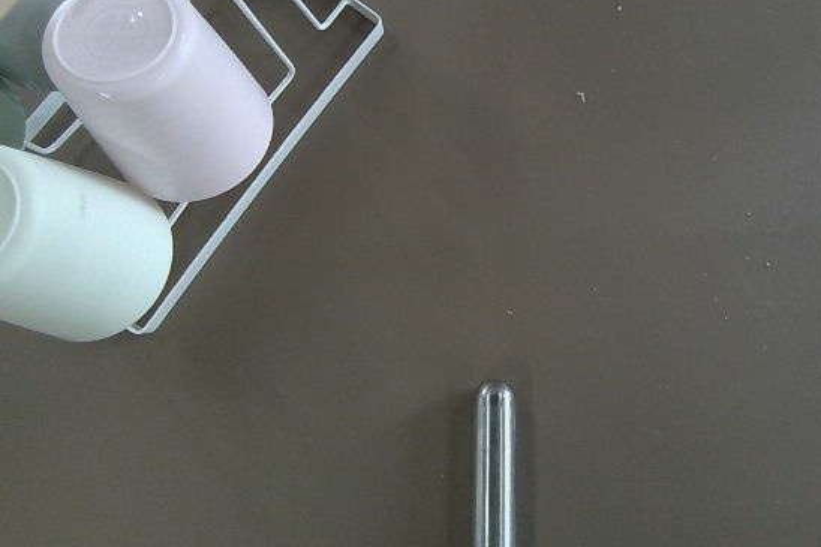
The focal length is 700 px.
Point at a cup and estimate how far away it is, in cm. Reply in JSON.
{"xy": [155, 83], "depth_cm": 26.0}
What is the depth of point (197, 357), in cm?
39.7
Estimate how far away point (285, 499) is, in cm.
38.5
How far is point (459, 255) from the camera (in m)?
0.41
